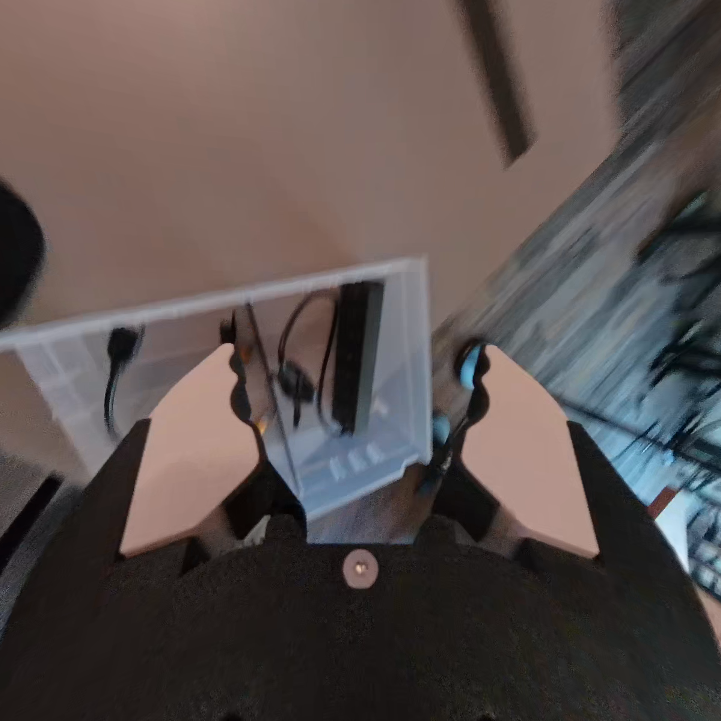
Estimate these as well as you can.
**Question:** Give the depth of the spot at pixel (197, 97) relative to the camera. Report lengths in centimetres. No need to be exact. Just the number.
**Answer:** 24

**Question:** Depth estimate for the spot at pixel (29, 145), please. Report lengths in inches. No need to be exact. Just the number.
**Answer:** 8

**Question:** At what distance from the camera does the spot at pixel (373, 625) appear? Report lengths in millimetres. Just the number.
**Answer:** 44

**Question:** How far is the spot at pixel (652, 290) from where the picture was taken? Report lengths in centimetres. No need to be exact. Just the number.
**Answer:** 194

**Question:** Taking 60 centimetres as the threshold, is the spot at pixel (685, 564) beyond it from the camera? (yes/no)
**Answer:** Yes

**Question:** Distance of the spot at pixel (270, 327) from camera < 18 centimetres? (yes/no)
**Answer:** No

